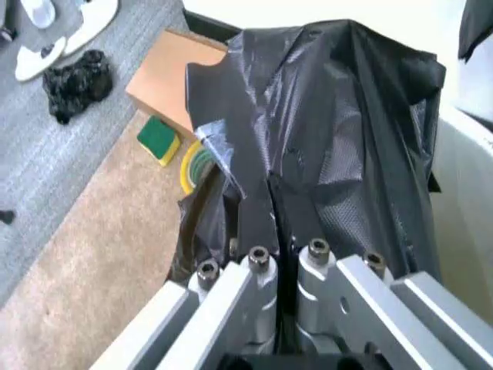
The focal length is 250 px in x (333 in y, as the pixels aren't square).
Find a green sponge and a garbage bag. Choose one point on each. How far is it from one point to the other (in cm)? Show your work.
Green sponge: pixel (158, 139), depth ~ 63.4 cm
Garbage bag: pixel (79, 84), depth ~ 77.2 cm
Gap in the image plane ~ 32.9 cm
Depth gap = 77.2 - 63.4 = 13.8 cm
Straight-line distance = sqrt(gap in the image plane**2 + depth gap**2) = sqrt(32.9**2 + 13.8**2) = 35.7 cm
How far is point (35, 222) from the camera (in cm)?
69.6
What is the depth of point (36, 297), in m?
0.603
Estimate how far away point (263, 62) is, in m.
0.158
